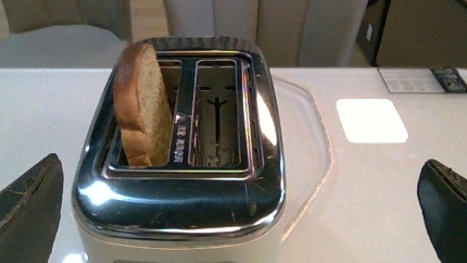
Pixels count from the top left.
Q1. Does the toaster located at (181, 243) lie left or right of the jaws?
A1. left

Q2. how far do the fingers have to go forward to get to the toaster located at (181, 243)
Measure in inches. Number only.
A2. 4.1

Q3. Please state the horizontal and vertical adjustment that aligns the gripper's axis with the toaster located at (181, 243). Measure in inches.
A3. 0.9 to the left, 6.2 down

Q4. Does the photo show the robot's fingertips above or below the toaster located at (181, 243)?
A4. above

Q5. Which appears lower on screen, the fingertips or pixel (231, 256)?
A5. pixel (231, 256)

